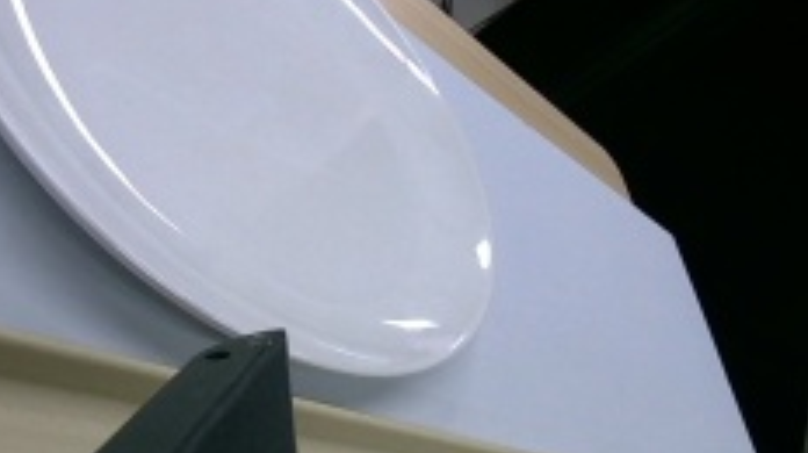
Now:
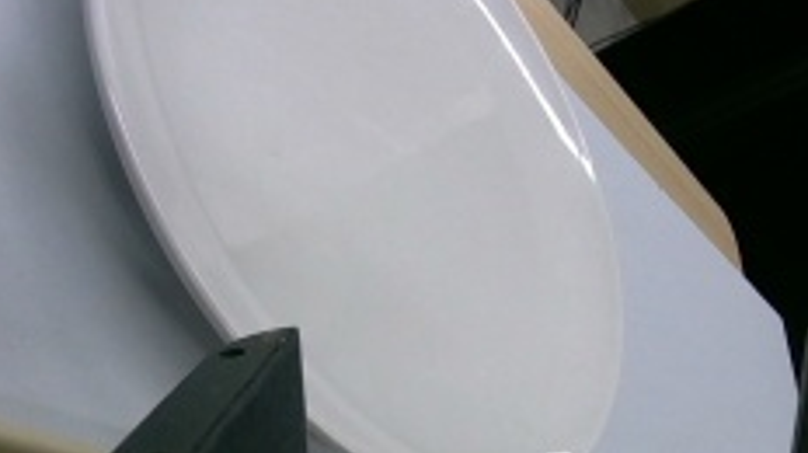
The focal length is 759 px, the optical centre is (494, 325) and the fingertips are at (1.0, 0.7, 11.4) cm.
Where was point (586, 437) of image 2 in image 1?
[467, 319]
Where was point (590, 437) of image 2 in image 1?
[471, 319]
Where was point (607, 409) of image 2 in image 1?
[485, 296]
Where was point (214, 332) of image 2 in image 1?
[108, 254]
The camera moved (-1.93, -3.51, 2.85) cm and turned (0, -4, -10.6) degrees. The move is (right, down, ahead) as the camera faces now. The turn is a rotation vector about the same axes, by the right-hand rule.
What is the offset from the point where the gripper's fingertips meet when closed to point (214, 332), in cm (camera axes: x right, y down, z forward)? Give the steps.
Match in image 1: (108, 254)
Lens distortion: small
Corrected for the turn = (108, 254) rotated by (0, 4, 10.6) degrees = (191, 193)
Disparity in y = 193 − 332 = -139 px
Pixels from centre = 193 − 325 = -132 px
Depth = (focal length × move down − pixels from centre × move ahead) / disparity = (759 × (-3.51) − (-132) × 2.85) / (-139) = (-2664.09 − (-376.2)) / (-139) = -2287.89 / (-139) = 16.5 cm
Right of the camera = (x − centre x) × depth / focal length = (214 − 494) × 16.5 / 759 = -6.1 cm
Down from the camera = (y − centre y) × depth / focal length = (332 − 325) × 16.5 / 759 = 0.2 cm
Offset = (right, down, depth) − fingertips = (-6.1, 0.2, 16.5) − (1.0, 0.7, 11.4) = (-7.1, -0.5, 5.1) cm
Between the fingers? no
